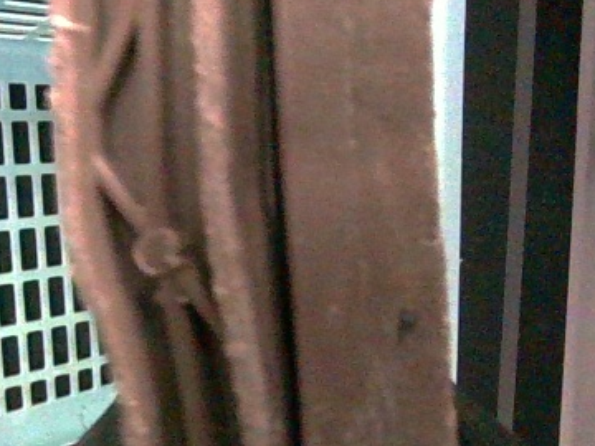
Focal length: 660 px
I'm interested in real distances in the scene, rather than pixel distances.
point <380, 212>–point <323, 222> distance: 0.6 cm.
direct distance point <374, 413>–point <372, 322>: 0.9 cm.
distance from camera to point <380, 212>: 7.1 cm.
farther one between point <38, 284> and point <374, 413>: Point <38, 284>.
depth at point <323, 222>: 7.0 cm.
line length point <138, 271> to point <38, 284>: 27.8 cm.
lens-to-point <138, 271> distance: 7.2 cm.
